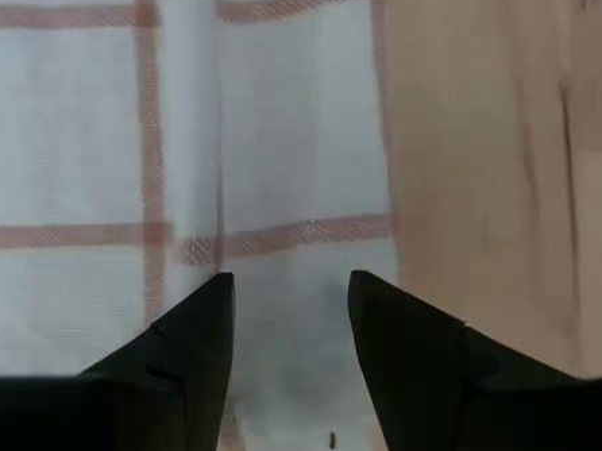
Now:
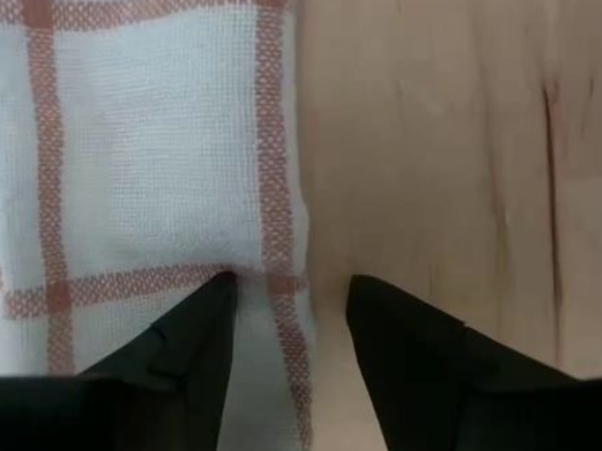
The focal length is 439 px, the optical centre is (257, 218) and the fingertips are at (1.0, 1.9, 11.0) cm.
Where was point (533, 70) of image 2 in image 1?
[554, 68]
